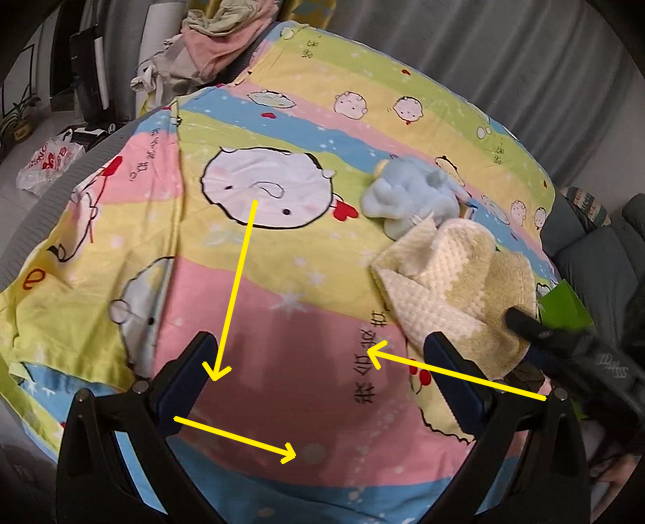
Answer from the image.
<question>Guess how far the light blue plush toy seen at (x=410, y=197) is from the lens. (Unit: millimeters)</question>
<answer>about 223 mm</answer>
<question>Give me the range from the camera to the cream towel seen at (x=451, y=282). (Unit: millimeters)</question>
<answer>about 170 mm</answer>
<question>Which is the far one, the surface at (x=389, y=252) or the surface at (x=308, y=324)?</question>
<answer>the surface at (x=389, y=252)</answer>
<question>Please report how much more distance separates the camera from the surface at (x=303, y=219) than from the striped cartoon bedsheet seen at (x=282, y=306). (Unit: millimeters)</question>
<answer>about 64 mm</answer>
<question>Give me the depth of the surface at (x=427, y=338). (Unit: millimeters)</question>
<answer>about 104 mm</answer>
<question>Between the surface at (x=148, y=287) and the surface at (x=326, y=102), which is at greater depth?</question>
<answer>the surface at (x=326, y=102)</answer>
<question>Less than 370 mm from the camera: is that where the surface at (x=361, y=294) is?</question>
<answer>yes</answer>
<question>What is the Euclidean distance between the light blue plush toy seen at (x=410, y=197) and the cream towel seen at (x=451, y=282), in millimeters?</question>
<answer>about 96 mm</answer>
